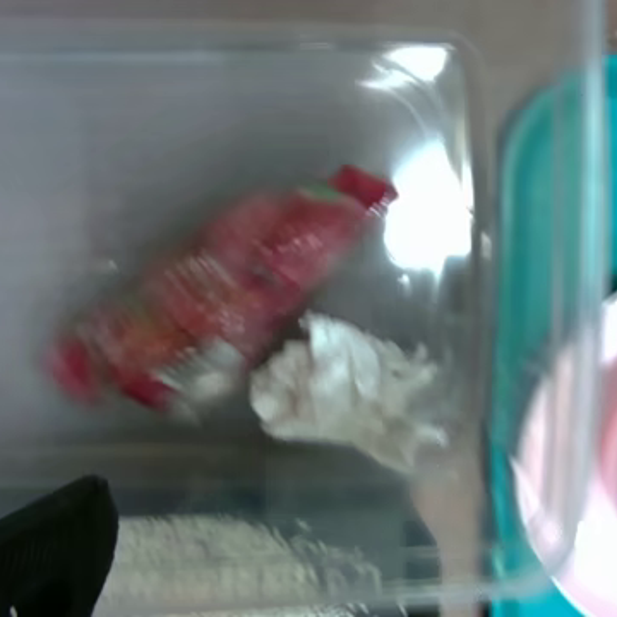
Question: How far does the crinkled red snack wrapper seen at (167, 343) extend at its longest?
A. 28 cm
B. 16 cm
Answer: B.

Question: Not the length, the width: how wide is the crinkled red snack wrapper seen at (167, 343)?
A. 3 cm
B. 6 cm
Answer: B.

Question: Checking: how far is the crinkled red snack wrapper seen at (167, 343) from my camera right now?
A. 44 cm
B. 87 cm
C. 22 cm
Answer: C.

